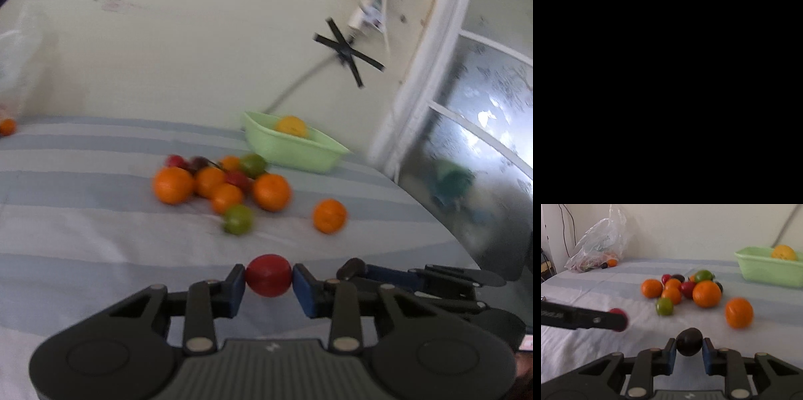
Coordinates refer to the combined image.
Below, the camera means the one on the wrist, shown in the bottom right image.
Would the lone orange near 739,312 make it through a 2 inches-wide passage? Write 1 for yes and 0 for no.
1
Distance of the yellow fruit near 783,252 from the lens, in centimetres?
35.0 centimetres
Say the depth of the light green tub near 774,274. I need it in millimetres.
295 millimetres
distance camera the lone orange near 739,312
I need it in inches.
7.6 inches
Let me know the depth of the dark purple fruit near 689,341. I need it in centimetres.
13.5 centimetres
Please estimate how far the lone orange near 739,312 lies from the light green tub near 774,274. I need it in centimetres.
15.9 centimetres
